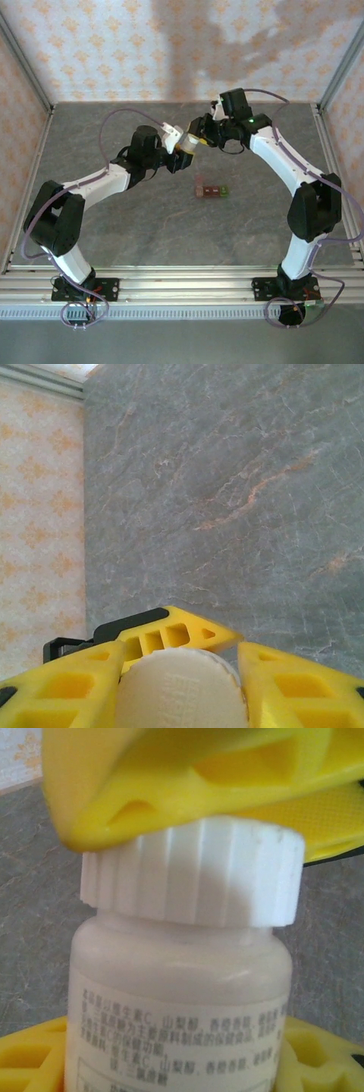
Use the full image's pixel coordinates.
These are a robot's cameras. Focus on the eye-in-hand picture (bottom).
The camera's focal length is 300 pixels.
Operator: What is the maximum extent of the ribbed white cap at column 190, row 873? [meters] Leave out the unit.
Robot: 0.04
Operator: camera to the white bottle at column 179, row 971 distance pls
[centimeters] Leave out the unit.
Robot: 5
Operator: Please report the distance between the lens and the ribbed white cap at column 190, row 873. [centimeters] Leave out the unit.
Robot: 5
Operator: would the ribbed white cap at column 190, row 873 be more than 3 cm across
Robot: No.
